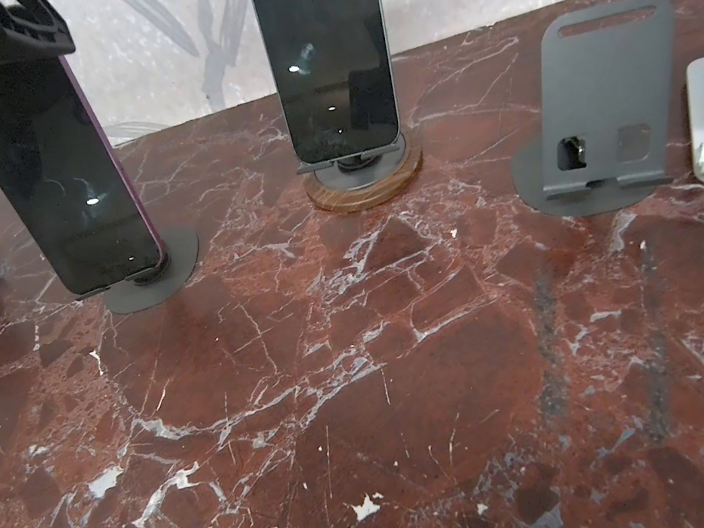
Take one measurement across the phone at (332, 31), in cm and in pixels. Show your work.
Actual span ~ 7.0 cm
Edge pixels: (266, 48), (383, 19)
Apparent span = sqrt((383 - 266)**2 + (48 - 19)**2) = 121 px
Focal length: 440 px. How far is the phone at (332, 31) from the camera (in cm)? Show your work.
Depth = focal length * actual span / apparent span = 440 * 7.0 / 121 = 25.5 cm
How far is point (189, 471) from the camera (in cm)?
24.5
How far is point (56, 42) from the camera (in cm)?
20.6
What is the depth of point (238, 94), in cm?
50.1
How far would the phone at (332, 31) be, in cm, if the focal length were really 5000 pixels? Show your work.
Depth = focal length * actual span / apparent span = 5000 * 7.0 / 121 = 289.3 cm
